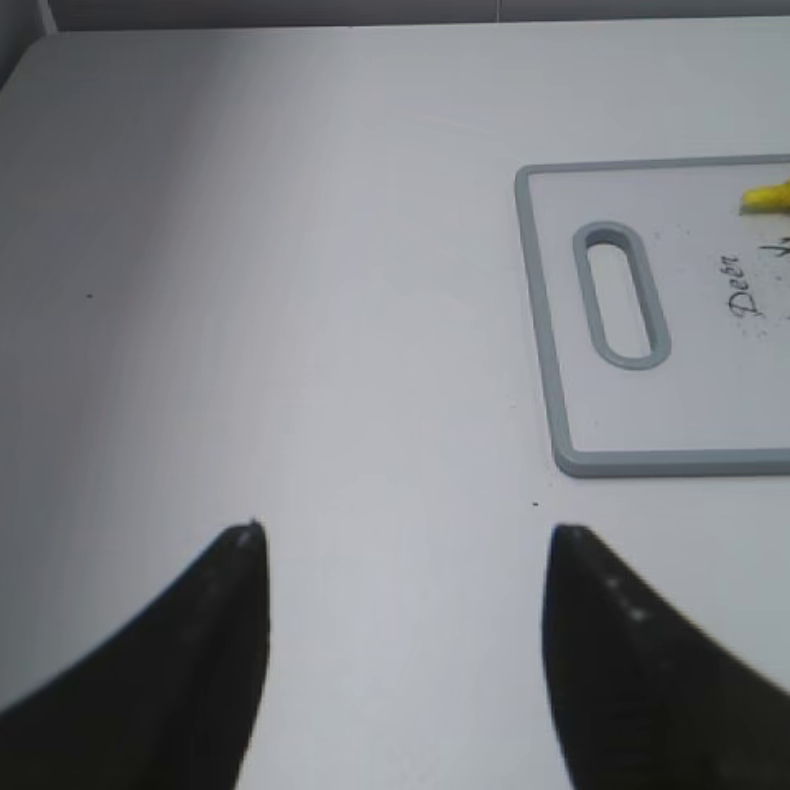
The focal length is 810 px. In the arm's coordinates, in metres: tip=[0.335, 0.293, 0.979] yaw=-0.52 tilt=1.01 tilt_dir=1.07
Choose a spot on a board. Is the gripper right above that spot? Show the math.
Board: pixel (751, 382)
Going straight down, the gripper lands: below the picture
Offset right in the picture ≈ 0.170 m
Offset up in the picture ≈ 0.198 m
Picture right, in the arm's axes = (cos(yaw), sin(yaw)) = (cos(-0.52), sin(-0.52)) = (0.868, -0.497)
Picture up, in the arm's axes = (-sin(yaw), cos(yaw)) = (0.497, 0.868)
Move = offset right × picture right + offset up × picture up = 0.170 × (0.868, -0.497) + 0.198 × (0.497, 0.868) = (0.246, 0.087) m
New position = tip + move = (0.335, 0.293) + (0.246, 0.087) = (0.581, 0.380) m
Length of the move = √(0.246² + 0.087²) = 0.261 m
Lined up (within 0.02 m)? 0.261 ≥ 0.02, so no
